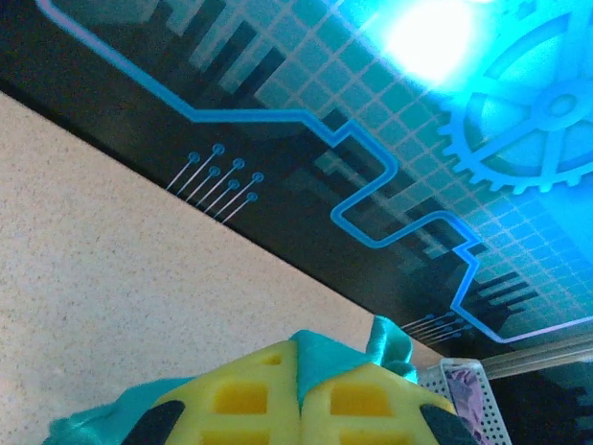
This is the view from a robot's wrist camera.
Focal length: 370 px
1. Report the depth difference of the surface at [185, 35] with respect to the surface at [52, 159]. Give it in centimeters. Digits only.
-6.5
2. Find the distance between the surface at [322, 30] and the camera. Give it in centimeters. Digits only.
41.5
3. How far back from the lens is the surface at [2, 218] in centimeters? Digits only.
42.2
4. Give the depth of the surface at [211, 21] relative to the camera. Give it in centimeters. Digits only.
41.6
